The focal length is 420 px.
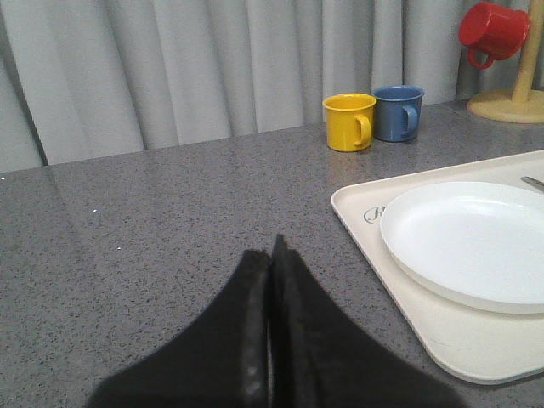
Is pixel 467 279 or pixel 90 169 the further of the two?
pixel 90 169

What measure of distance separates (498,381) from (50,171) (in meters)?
0.652

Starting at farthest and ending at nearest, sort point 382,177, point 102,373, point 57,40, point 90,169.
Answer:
point 90,169
point 57,40
point 382,177
point 102,373

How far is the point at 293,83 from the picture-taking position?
0.709 metres

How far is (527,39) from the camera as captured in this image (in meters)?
0.650

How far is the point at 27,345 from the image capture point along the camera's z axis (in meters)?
0.343

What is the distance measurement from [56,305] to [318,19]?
1.823ft

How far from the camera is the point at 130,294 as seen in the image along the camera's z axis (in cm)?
38.7

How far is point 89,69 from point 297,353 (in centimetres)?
65.1

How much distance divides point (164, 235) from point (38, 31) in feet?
1.195

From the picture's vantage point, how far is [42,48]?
602 millimetres

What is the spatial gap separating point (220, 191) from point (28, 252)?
22.8cm

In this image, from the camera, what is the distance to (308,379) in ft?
0.215

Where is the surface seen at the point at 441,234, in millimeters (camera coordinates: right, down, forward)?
(169, 49, 420)

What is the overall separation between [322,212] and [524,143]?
13.30 inches

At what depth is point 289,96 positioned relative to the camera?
718 mm

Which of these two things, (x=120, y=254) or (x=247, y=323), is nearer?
(x=247, y=323)

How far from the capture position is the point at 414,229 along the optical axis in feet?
1.412

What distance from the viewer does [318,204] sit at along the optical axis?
19.61 inches

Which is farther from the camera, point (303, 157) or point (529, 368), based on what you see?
point (303, 157)

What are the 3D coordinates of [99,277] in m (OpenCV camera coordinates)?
(-0.171, 0.091, 0.413)

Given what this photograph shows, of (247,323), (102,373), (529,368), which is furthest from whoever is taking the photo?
(102,373)

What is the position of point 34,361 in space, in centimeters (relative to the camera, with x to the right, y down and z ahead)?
(-18.6, 13.8, 32.8)
